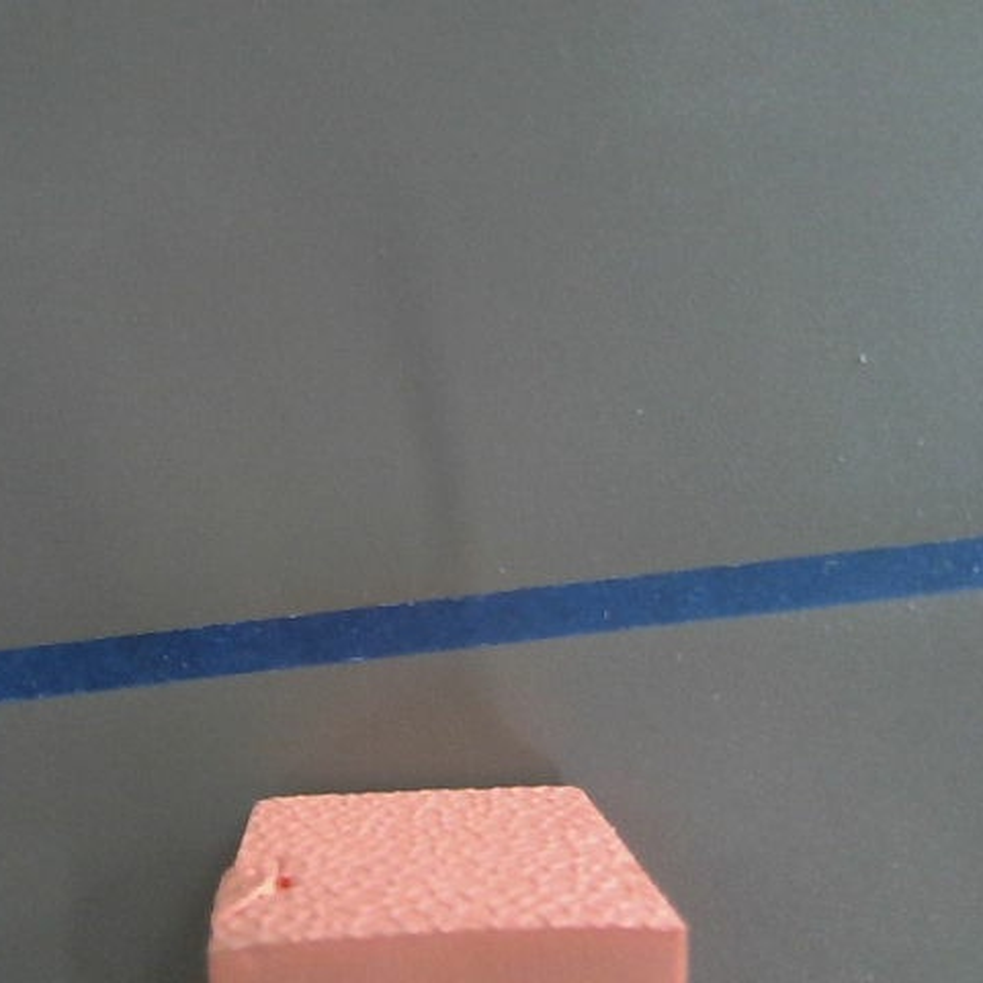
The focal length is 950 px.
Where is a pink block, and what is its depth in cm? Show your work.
Location: (474, 885)
Edge pixels: (222, 884), (652, 884)
Size in the image = 652 − 222 = 430 px
Real size ≈ 5.8 cm
Depth = focal length × real size / size in the image = 950 × 5.8 / 430 = 12.8 cm
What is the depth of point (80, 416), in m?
0.178
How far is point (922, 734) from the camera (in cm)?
17.3
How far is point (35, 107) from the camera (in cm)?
18.0
